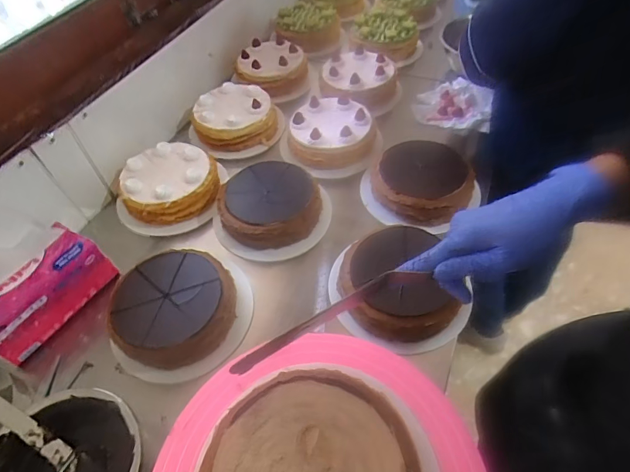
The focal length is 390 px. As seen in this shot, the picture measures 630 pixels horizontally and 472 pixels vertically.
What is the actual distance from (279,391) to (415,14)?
3.722 feet

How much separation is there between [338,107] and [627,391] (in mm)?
673

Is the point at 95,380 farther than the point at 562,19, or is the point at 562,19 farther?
the point at 562,19

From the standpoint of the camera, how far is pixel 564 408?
1.226 feet

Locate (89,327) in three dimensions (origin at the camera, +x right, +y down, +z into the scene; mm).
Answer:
(-360, 146, 631)

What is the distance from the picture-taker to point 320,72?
36.72 inches

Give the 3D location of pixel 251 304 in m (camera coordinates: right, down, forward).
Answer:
(-0.097, 0.104, 0.598)

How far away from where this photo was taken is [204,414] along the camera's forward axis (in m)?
0.389

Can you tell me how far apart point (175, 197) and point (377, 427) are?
0.511 m

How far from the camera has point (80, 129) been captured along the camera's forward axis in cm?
67.9

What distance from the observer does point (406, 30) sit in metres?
1.018

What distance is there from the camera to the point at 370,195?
73.3cm

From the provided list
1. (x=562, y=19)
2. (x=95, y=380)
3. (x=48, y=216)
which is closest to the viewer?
(x=95, y=380)

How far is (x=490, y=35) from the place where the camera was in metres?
0.652

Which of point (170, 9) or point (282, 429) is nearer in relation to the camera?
point (282, 429)

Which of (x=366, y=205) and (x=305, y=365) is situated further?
(x=366, y=205)

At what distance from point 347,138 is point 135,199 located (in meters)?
0.399

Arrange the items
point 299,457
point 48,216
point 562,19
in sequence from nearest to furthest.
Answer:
1. point 299,457
2. point 562,19
3. point 48,216

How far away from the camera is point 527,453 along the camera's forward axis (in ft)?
1.359

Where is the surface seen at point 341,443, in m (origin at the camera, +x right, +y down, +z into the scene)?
(0.022, 0.166, 0.313)

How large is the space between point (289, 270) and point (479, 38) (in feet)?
1.638

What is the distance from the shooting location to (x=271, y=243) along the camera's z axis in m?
0.661

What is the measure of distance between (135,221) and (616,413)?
0.717 m
